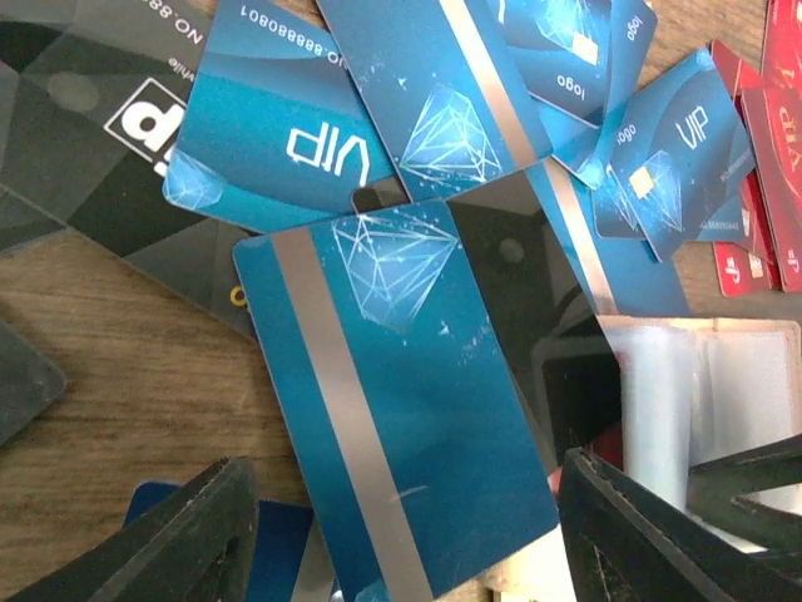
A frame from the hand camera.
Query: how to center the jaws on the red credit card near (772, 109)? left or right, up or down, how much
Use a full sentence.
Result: For the TCP to aim directly at the red credit card near (772, 109), the required in-plane correction is 0.162 m right and 0.060 m up.
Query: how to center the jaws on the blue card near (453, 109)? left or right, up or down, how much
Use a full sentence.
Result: For the TCP to aim directly at the blue card near (453, 109), the required in-plane correction is 0.012 m right and 0.064 m up.
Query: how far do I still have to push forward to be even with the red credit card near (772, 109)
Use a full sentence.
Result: The axial distance from the jaws to the red credit card near (772, 109) is 0.161 m.
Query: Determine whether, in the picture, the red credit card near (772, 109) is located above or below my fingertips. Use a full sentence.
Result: The red credit card near (772, 109) appears above the fingertips in the picture.
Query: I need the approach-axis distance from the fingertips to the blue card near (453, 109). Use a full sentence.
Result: Along the tool axis, the blue card near (453, 109) sits beyond the tool tip by 0.073 m.
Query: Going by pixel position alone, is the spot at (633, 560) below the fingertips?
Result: Yes.
